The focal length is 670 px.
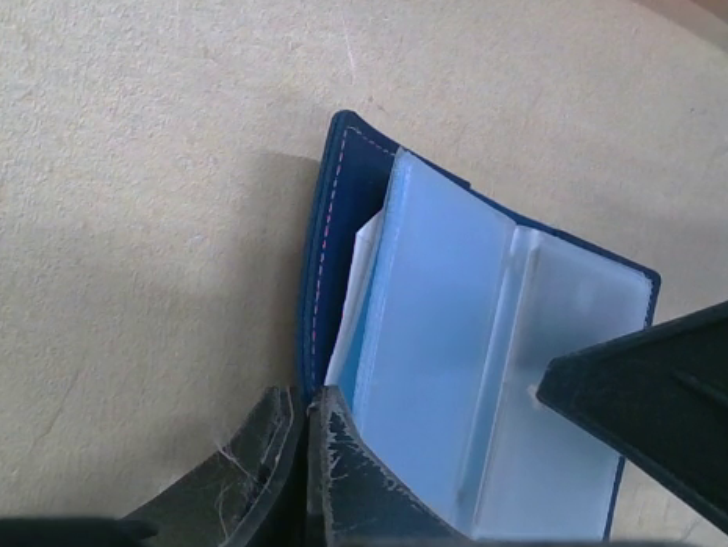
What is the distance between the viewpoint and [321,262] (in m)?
0.149

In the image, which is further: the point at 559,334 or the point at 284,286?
the point at 559,334

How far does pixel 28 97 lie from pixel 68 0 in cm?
2.3

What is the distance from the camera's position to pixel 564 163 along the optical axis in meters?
0.229

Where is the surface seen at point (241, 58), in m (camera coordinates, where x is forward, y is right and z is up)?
(0.165, -0.030, 0.052)

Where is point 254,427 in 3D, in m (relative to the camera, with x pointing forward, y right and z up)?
(0.113, -0.019, -0.026)

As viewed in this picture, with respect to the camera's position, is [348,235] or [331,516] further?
[348,235]

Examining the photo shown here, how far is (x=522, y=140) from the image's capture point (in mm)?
218

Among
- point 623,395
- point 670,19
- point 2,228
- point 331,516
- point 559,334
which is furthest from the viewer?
point 670,19

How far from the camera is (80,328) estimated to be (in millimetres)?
146

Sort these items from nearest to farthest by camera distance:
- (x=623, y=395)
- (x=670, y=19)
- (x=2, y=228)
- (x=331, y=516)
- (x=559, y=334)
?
(x=331, y=516) → (x=2, y=228) → (x=623, y=395) → (x=559, y=334) → (x=670, y=19)

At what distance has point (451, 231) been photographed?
16.9 cm

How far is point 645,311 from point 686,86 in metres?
0.094

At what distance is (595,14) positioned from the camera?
0.774 ft

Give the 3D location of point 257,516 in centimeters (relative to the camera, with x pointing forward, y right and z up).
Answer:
(7.8, -1.3, -2.8)

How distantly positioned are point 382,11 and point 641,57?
115 mm

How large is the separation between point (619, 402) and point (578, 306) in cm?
5.1

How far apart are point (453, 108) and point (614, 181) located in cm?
7.7

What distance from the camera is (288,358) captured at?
174 mm

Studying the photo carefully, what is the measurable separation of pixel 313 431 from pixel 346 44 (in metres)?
0.112

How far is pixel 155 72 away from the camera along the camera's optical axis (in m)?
0.154

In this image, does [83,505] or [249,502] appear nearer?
[249,502]

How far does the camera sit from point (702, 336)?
0.514 feet
